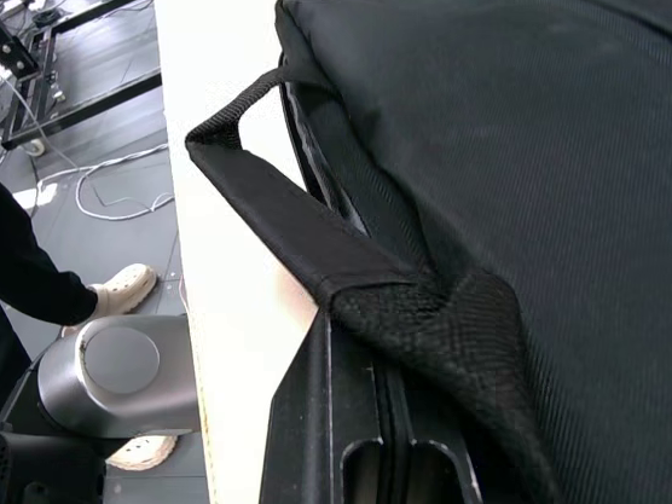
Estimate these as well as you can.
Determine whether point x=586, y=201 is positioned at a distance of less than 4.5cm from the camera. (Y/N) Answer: N
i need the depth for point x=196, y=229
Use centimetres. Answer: 24.6
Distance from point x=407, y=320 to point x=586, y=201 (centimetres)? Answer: 6.8
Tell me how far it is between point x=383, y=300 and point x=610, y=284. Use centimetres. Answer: 5.8
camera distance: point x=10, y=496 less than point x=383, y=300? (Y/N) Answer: N
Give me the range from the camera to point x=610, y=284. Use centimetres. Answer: 9.8
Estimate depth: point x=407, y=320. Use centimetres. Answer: 6.6
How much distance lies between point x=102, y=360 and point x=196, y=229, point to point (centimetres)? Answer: 14.7
